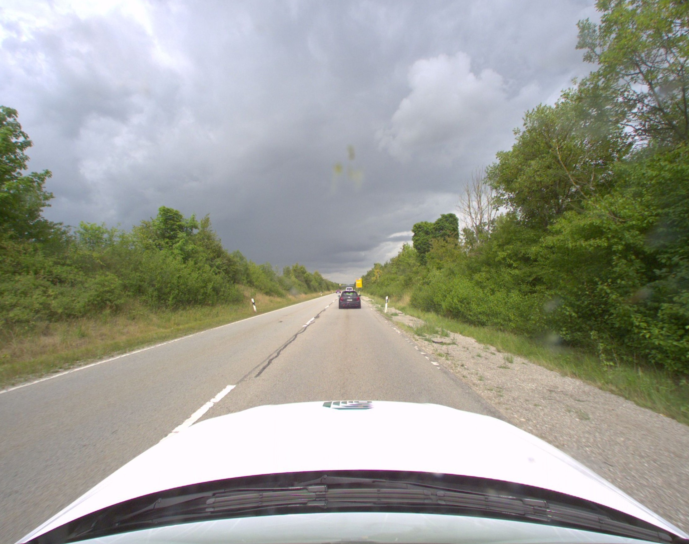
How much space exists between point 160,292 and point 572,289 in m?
18.1

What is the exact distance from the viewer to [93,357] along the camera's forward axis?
7.27 meters

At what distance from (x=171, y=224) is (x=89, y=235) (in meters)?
4.77

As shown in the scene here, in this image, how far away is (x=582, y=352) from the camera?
6.65 meters

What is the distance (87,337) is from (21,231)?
22.9 feet

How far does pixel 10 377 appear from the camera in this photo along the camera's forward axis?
5.75m

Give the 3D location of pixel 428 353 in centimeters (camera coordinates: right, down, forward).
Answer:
(192, 185, 684)

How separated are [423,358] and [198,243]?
23.8m

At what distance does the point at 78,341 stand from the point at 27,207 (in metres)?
10.0

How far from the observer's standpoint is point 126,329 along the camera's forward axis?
12271 millimetres

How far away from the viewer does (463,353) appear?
276 inches

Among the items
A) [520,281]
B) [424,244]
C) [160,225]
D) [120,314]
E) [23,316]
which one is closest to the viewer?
[23,316]

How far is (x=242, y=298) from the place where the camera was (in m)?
27.5

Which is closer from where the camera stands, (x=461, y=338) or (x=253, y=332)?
(x=461, y=338)

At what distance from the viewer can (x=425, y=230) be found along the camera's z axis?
39.7 metres

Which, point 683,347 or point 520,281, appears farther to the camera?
point 520,281

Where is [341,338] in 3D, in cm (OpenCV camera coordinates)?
(-11, 203, 921)

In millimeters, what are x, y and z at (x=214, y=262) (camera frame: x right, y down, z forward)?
(-10970, -734, 25559)

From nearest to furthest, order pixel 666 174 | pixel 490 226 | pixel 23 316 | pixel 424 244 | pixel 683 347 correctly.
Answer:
pixel 683 347 → pixel 666 174 → pixel 23 316 → pixel 490 226 → pixel 424 244

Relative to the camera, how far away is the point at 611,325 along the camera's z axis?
20.7ft

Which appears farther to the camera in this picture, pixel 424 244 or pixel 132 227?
pixel 424 244

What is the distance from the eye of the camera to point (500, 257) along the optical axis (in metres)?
12.9

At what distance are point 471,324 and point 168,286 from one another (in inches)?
608
